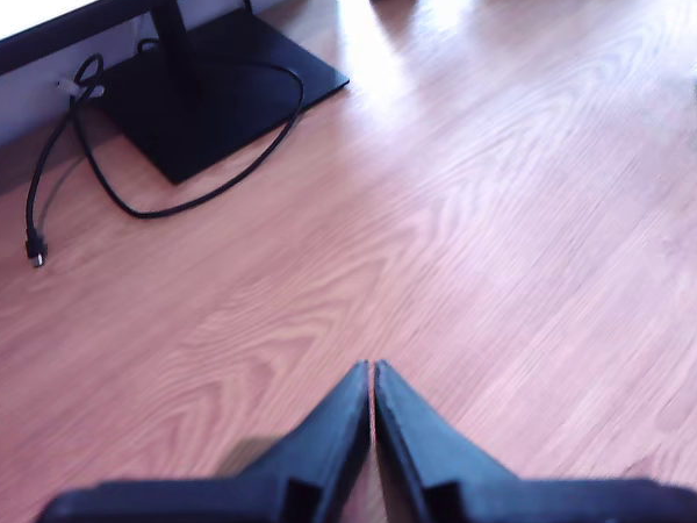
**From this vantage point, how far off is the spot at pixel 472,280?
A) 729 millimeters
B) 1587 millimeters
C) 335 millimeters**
C

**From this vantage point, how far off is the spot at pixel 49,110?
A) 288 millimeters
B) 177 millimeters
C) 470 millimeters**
C

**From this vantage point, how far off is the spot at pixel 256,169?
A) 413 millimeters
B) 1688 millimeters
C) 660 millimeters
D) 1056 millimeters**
A

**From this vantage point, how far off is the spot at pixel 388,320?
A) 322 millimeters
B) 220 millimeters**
A

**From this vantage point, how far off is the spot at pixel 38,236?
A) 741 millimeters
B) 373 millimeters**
B

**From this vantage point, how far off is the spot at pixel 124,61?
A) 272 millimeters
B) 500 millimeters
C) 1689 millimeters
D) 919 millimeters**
B

